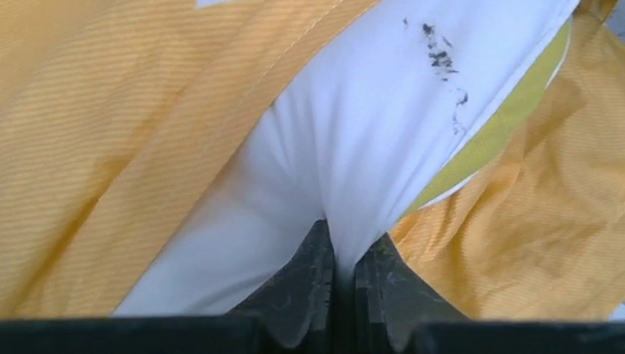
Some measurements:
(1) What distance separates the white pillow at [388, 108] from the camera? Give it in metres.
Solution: Roughly 0.141 metres from the viewpoint.
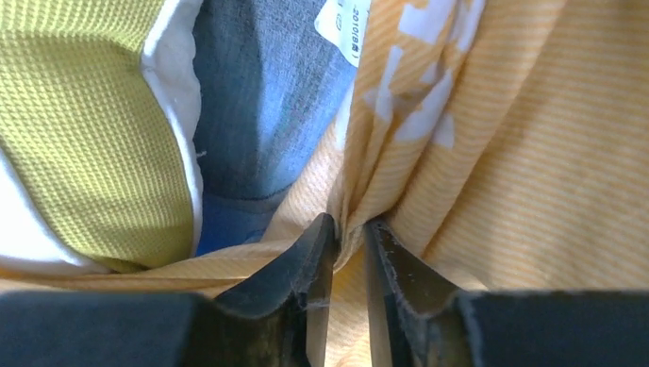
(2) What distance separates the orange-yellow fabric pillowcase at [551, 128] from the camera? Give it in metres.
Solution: Roughly 0.097 metres from the viewpoint.
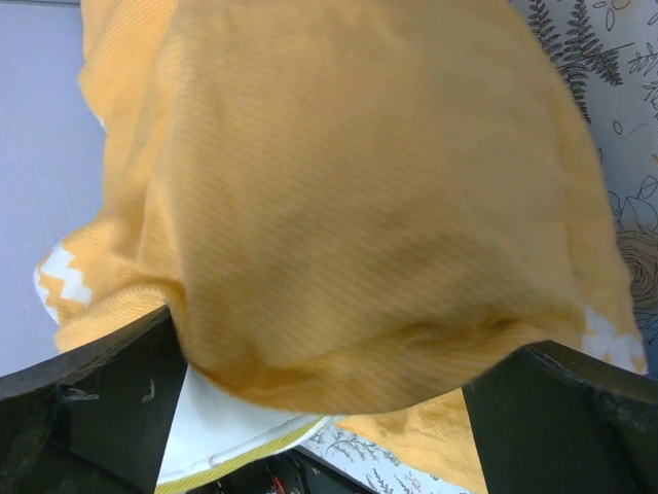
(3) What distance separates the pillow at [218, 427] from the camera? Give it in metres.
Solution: Roughly 0.141 metres from the viewpoint.
